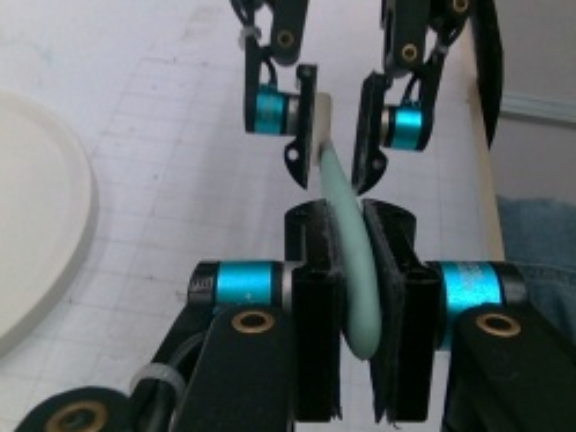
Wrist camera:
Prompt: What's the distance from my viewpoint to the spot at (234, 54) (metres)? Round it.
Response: 0.38 m

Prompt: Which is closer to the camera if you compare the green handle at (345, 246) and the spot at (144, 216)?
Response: the green handle at (345, 246)

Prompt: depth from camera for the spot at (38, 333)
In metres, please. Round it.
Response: 0.24 m

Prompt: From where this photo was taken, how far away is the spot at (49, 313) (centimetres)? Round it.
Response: 25 cm

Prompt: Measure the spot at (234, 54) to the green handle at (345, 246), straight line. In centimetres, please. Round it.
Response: 31 cm

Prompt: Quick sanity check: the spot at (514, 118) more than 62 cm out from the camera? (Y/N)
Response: Y

